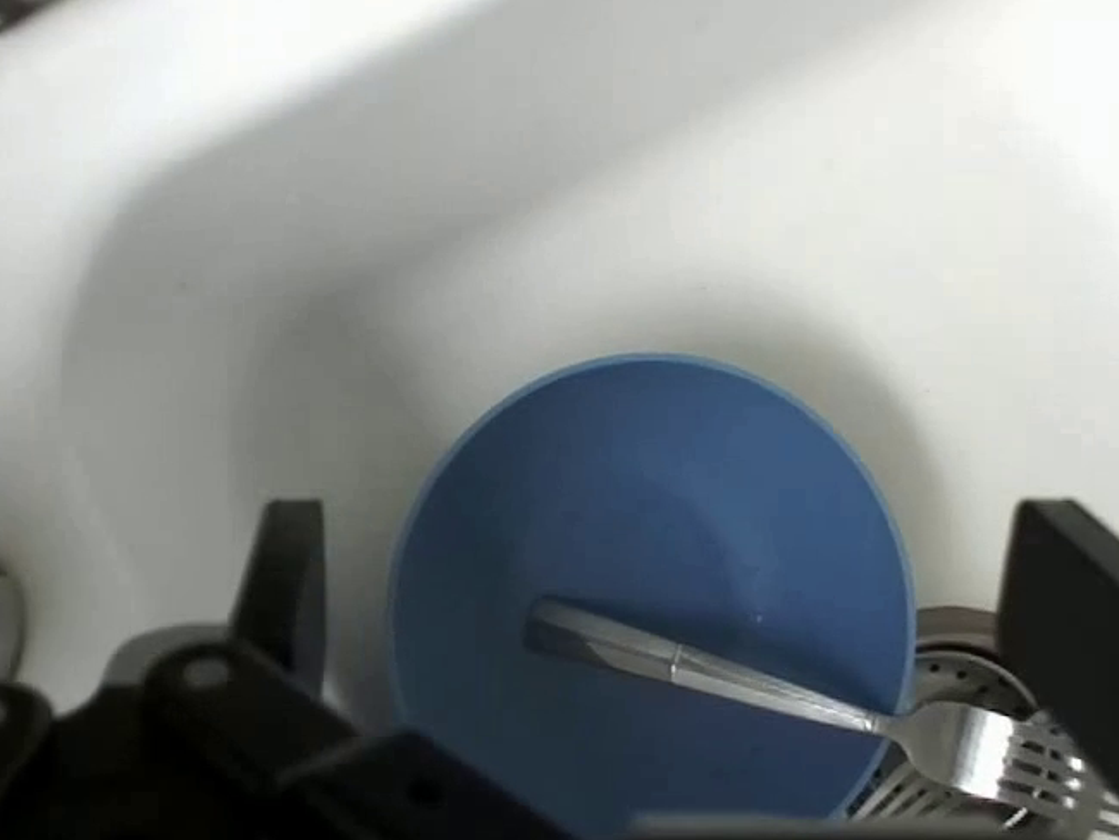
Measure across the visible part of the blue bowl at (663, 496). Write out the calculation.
Physical size ≈ 17.0 cm
Opposite edges: (391, 622), (906, 566)
Size in the image = √((906 - 391)² + (622 - 566)²) = 518 px
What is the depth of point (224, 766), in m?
0.10
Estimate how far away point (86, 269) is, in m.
0.29
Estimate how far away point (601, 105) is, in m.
0.41
